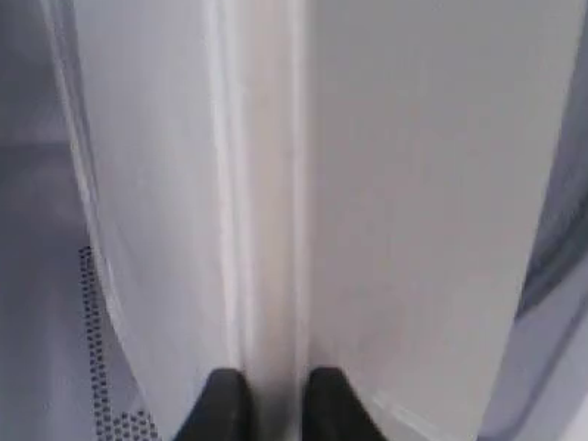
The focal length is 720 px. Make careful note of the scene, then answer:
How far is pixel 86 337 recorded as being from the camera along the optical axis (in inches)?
12.23

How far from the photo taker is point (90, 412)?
282 millimetres

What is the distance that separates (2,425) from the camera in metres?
0.269

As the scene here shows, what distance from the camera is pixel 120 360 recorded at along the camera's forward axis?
30.4 cm

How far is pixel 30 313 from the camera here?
31.6 cm

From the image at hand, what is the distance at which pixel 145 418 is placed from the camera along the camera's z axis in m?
0.285

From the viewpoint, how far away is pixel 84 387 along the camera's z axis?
0.954 ft

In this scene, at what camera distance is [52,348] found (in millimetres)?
303
